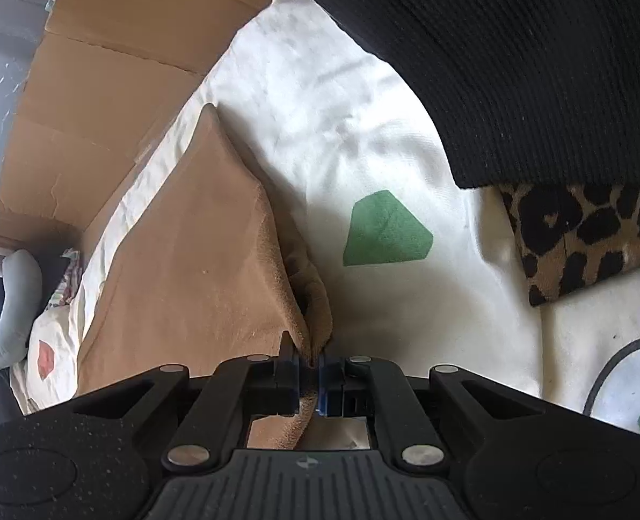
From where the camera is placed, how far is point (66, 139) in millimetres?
508

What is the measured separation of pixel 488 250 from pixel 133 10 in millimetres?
408

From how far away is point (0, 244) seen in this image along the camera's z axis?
2.277 ft

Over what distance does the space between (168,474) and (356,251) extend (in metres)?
0.180

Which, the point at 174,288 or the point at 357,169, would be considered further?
the point at 174,288

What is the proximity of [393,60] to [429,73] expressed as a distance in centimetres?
1.4

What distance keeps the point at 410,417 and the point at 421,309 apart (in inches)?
4.79

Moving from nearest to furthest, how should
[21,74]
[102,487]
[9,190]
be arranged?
[102,487]
[21,74]
[9,190]

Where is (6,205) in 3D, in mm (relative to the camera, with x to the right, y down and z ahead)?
(-632, -102, 615)

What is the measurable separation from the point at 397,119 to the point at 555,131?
11.5cm

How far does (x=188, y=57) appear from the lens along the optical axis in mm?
414

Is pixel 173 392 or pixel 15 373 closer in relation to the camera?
pixel 173 392

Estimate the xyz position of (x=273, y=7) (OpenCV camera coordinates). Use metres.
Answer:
(-0.042, -0.235, 0.315)

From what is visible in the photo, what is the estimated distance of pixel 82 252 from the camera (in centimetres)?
73.9

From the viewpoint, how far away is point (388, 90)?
0.222 m

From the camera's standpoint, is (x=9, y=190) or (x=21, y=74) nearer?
(x=21, y=74)

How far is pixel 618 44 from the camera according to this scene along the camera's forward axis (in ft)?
0.255

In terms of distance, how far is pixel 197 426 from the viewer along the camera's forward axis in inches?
2.52

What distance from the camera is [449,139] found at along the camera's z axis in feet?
0.474

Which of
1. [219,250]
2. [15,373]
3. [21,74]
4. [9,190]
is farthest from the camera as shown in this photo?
[15,373]

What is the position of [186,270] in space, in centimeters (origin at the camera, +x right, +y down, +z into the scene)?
(-11.4, 0.9, 32.7)

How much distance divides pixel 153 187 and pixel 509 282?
430mm

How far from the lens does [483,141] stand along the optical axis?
13.5 centimetres
